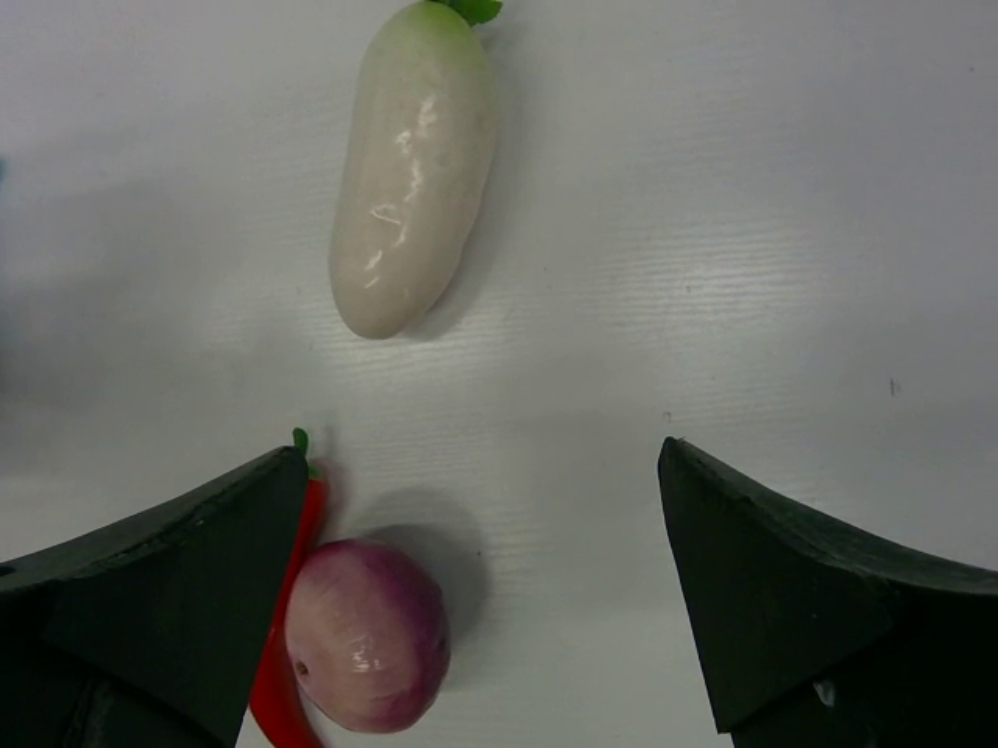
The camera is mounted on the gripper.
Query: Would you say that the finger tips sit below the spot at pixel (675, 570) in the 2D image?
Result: no
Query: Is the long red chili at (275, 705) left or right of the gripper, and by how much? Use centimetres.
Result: left by 10.1 cm
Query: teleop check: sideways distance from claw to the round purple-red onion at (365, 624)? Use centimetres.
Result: left by 4.5 cm
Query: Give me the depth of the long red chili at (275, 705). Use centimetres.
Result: 28.5 cm
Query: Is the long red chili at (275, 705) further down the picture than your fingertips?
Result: yes
